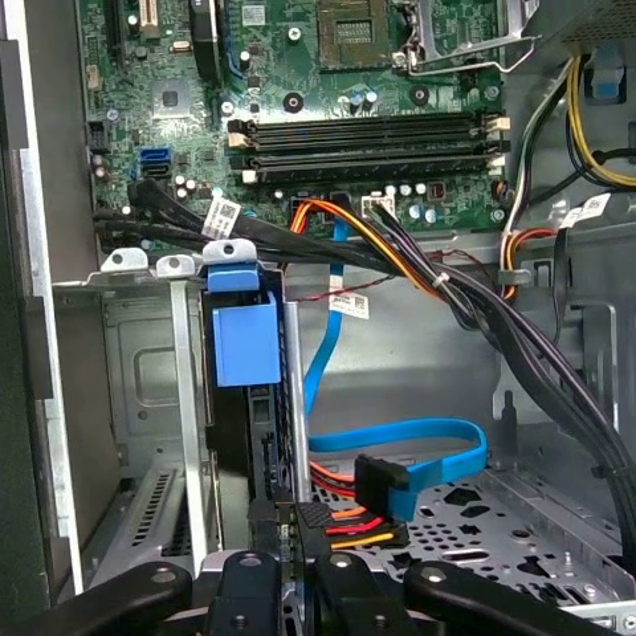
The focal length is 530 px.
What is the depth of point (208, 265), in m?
0.173
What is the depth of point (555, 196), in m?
0.327
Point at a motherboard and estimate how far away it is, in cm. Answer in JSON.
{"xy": [263, 105], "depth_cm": 30.9}
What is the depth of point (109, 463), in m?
0.301
